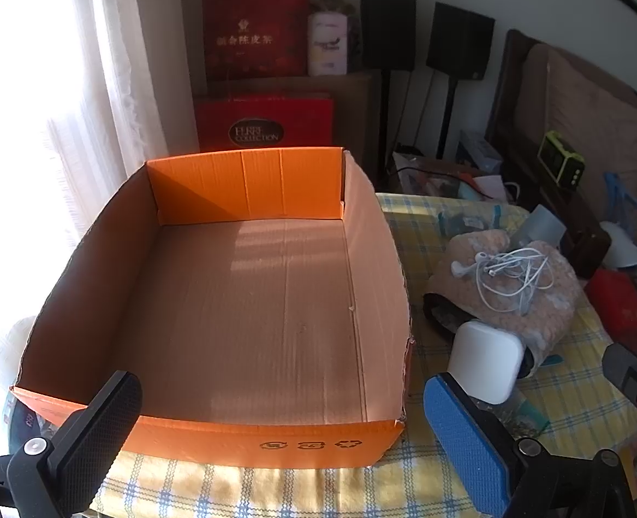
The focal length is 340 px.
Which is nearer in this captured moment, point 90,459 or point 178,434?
point 90,459

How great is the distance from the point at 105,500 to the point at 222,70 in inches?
30.26

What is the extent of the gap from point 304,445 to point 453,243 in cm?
28.4

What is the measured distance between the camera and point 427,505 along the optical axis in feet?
0.60

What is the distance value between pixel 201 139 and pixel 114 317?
50.4 centimetres

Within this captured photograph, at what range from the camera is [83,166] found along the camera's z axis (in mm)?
360

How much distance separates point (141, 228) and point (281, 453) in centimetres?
28.8

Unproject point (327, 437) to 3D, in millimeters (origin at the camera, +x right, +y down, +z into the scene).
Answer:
(5, 85, 145)

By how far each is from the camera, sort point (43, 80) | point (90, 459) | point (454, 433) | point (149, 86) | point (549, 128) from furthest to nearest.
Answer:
1. point (549, 128)
2. point (149, 86)
3. point (43, 80)
4. point (454, 433)
5. point (90, 459)

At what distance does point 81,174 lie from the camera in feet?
1.19

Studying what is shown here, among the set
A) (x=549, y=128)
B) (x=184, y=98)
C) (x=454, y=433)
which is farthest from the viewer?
(x=549, y=128)

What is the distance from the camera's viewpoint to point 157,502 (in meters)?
0.17

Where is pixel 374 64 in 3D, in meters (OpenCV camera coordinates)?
(0.160, -0.530, 0.803)

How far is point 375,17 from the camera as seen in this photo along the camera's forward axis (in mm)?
703

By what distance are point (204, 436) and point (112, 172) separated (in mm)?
398

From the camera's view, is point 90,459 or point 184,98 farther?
point 184,98

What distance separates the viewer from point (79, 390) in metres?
0.20

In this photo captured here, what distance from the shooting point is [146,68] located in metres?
0.34

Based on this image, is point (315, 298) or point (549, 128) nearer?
point (315, 298)

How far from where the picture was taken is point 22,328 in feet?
1.08

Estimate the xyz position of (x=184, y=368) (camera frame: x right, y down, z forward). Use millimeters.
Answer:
(-111, 89, 254)

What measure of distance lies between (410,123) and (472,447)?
1.26m

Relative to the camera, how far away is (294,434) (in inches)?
5.55
